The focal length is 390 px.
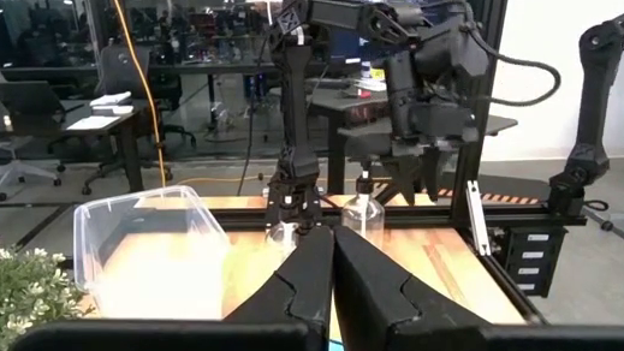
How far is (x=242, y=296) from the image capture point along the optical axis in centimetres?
63.6

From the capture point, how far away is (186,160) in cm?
362.2

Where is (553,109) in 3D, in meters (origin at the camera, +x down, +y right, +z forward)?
(-0.583, 2.147, 3.525)

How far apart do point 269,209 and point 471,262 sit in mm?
411

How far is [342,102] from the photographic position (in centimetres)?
140.6

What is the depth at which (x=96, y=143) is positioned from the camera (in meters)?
3.309

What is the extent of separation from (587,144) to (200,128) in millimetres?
3324

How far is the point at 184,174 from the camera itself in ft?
10.804

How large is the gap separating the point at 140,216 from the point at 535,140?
3.815 meters

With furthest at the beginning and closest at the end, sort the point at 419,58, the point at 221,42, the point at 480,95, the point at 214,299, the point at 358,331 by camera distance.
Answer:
the point at 221,42 > the point at 480,95 > the point at 214,299 > the point at 419,58 > the point at 358,331

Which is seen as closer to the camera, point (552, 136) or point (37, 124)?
point (37, 124)

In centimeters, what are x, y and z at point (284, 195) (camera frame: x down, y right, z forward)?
(4.2, -5.9, 81.3)

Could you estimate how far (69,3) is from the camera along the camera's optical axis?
3181 millimetres

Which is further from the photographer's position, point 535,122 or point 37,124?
point 535,122

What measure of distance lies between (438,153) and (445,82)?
9.6 cm

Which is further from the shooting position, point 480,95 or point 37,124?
point 37,124

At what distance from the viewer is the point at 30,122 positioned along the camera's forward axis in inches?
76.12

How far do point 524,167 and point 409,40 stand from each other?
11.492 feet

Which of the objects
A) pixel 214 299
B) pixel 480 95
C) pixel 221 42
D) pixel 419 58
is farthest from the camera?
pixel 221 42

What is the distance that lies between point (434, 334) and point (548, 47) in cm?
400.3

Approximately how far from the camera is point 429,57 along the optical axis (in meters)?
0.491

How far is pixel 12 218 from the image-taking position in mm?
2626

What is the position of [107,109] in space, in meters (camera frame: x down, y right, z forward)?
(-0.368, -1.151, 2.135)
